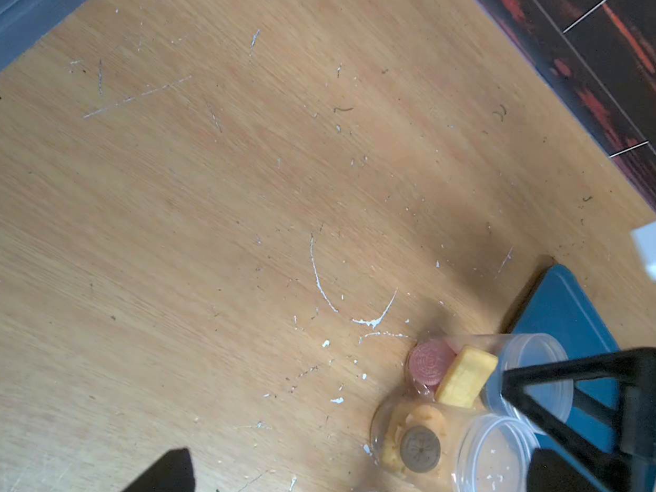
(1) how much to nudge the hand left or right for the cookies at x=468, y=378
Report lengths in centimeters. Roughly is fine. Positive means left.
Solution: -9
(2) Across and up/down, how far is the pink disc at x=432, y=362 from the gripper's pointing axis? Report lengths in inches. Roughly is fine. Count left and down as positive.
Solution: [-3, 5]
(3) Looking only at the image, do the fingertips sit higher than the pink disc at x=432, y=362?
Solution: no
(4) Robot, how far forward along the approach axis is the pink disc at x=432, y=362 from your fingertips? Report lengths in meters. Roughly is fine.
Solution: 0.19
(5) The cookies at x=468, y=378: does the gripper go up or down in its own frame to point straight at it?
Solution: down
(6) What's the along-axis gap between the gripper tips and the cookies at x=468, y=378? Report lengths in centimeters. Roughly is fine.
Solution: 15
